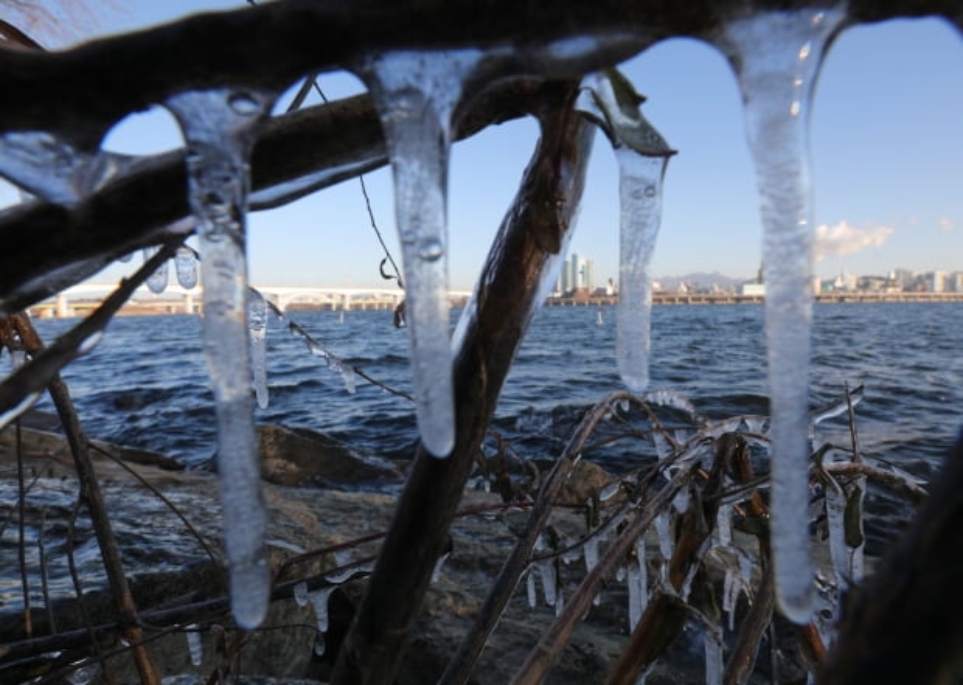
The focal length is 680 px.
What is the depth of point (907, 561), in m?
0.152
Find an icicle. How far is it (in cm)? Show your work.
Position in the image: (785, 257)
Edge pixels: (780, 14), (794, 620)
Size in the image = √((794 − 780)² + (620 − 14)²) = 606 px
Real size ≈ 19.5 cm
Distance from the camera = focal length × real size / size in the image = 680 × 19.5 / 606 = 21.9 cm
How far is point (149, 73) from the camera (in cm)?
19.3
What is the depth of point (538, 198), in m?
0.300
